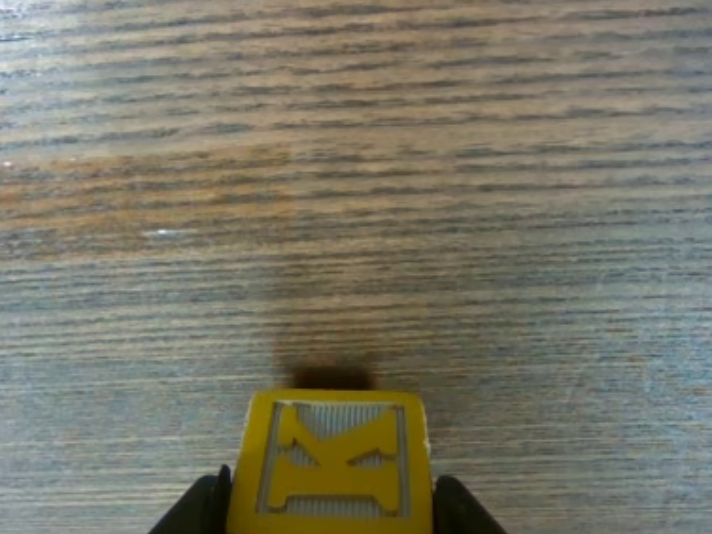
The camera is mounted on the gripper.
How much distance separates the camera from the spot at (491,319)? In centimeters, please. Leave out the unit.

11.1

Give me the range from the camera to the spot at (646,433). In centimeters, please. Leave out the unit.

12.3

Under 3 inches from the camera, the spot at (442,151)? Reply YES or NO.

NO

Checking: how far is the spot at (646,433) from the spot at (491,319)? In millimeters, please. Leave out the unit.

43

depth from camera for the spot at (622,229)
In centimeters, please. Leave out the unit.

10.3

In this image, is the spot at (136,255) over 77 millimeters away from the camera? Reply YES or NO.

YES

